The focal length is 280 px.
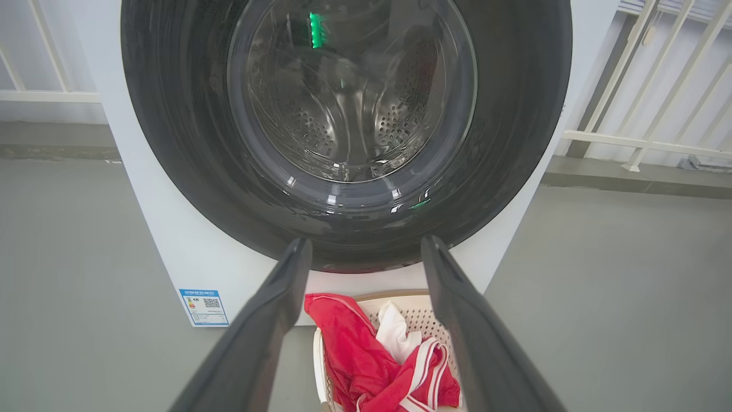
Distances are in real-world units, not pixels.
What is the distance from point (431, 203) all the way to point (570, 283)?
30.88 inches

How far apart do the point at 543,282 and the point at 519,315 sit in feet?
0.70

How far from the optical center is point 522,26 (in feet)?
0.97

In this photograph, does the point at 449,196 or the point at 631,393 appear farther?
the point at 631,393

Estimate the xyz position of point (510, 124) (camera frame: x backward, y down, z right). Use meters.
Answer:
(-0.367, -0.126, 0.193)

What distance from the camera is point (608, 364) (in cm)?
66.8

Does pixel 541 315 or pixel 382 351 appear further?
pixel 541 315

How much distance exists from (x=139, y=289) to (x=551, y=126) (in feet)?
2.75

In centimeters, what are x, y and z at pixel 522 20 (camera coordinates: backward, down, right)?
(-29.4, -21.9, 17.2)

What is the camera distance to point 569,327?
2.458ft

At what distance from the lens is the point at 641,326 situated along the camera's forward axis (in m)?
0.80

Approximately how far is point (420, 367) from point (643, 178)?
1749 millimetres

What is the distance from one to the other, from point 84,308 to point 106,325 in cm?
7.3

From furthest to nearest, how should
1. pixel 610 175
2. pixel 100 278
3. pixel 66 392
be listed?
pixel 610 175
pixel 100 278
pixel 66 392

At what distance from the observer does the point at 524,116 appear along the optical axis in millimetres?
354

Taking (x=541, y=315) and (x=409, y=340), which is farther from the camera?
(x=541, y=315)

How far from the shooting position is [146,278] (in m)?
0.63

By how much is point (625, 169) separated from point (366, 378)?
5.925 ft

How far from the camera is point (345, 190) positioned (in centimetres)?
45.6

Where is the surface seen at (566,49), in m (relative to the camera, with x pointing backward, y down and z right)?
(-0.295, -0.188, 0.222)

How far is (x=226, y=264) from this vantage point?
46.5 cm

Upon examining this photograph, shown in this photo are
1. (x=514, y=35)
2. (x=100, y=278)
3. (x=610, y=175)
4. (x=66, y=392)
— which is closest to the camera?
(x=514, y=35)

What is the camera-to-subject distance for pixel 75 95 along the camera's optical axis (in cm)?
95.9
